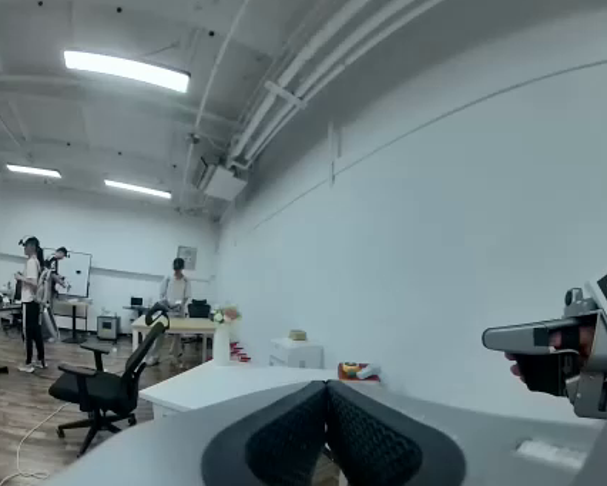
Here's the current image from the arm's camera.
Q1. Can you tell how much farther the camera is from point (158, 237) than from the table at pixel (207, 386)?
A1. That's about 13.8 feet.

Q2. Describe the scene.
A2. A wide-angle view shows a large white-walled room with a wood-look floor, ceiling lights and exposed pipes. Several people in dark headwear stand in the background near tables, and an office chair sits on the left. Dark gripper fingers are at the bottom centre, and another device is held at the right edge.

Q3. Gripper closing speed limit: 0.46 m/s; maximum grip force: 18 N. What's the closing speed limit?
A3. 0.46 m/s

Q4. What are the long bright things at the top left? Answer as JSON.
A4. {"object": "ceiling lights"}

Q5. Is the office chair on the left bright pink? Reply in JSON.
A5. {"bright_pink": false, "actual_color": "black"}

